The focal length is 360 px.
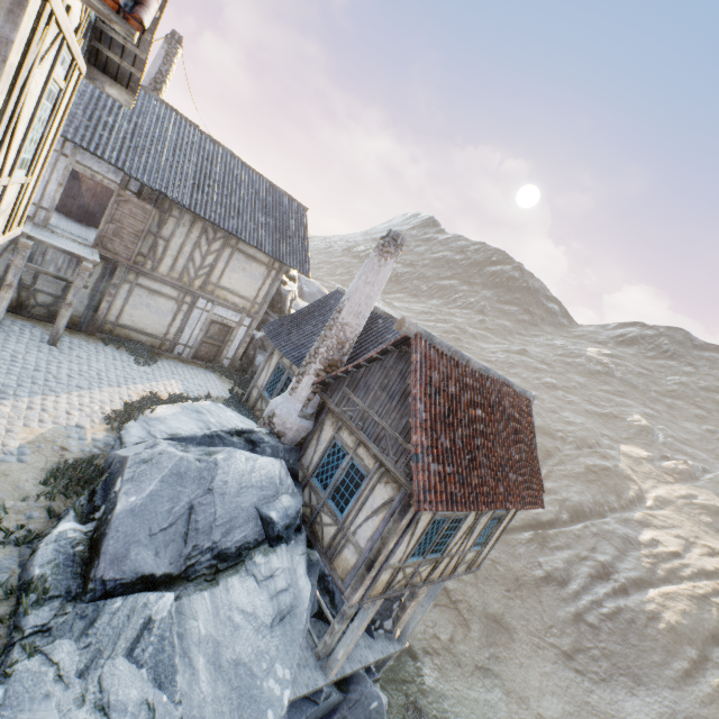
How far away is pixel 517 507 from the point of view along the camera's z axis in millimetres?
10438

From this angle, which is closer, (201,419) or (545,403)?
(201,419)

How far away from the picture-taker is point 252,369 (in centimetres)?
1753

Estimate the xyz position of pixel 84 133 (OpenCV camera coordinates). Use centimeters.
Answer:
(-835, -688, 1093)

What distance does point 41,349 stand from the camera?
10812mm

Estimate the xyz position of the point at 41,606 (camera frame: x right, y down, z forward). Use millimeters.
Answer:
(-4354, 3371, 4914)

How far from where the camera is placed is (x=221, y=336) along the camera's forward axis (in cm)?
1641

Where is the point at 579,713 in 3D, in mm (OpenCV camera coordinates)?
(11932, 19257, 19531)

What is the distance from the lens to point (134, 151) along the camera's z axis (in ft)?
39.5

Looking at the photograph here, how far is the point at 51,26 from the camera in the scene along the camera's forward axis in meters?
3.66

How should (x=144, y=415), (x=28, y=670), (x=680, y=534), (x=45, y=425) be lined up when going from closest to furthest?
(x=28, y=670) → (x=45, y=425) → (x=144, y=415) → (x=680, y=534)

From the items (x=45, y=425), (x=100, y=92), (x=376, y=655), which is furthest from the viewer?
(x=100, y=92)

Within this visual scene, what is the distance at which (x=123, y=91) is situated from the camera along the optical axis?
6.65m

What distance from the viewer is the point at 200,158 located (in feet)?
47.1

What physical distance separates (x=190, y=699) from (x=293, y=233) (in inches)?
642

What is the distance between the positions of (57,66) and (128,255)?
9.18m

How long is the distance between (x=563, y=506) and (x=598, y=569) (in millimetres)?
6596

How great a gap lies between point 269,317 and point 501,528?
15.2 meters

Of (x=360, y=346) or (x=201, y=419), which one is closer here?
(x=201, y=419)

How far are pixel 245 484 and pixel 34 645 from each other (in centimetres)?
393

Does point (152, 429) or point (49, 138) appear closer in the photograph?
point (49, 138)

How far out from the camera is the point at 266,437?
9.84 metres

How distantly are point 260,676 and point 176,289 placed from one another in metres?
13.1
